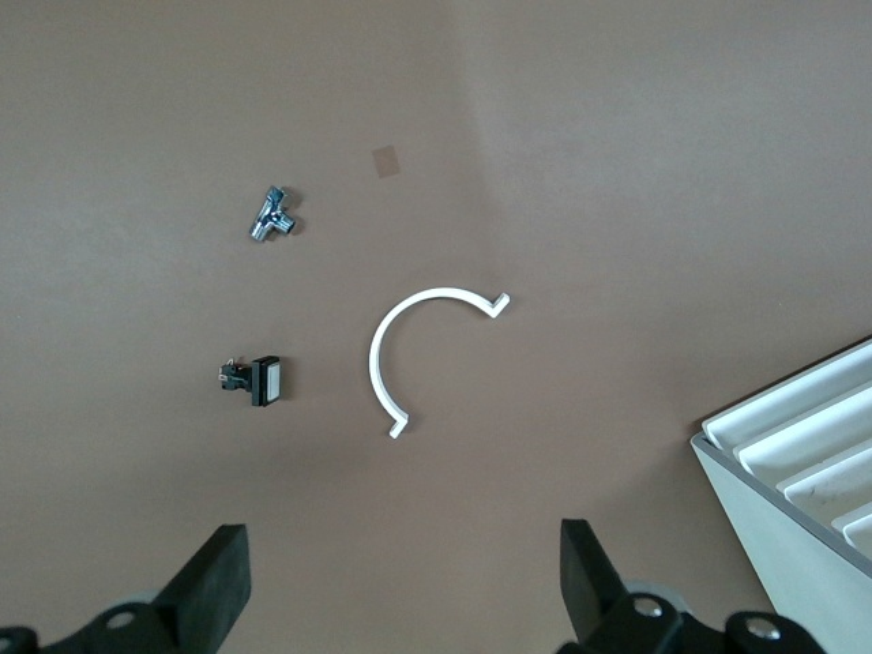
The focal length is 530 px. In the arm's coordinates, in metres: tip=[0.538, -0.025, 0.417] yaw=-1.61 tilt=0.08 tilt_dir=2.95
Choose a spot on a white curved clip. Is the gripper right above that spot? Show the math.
White curved clip: pixel (495, 307)
Spot straight below the gripper: (435, 325)
Gap right in the picture ≈ 0.065 m
Gap up in the picture ≈ 0.020 m
Picture right, in the arm's axes = (cos(yaw), sin(yaw)) = (cos(-1.61), sin(-1.61)) = (-0.039, -0.999)
Picture up, in the arm's axes = (-sin(yaw), cos(yaw)) = (0.999, -0.039)
Move = gap right · picture right + gap up · picture up = 0.065 · (-0.039, -0.999) + 0.020 · (0.999, -0.039) = (0.017, -0.066) m
Target = tip + move = (0.538, -0.025) + (0.017, -0.066) = (0.555, -0.091) m
Distance to move = √(0.017² + (-0.066)²) = 0.068 m
Lined up (within 0.02 m)? 0.068 ≥ 0.02, so no
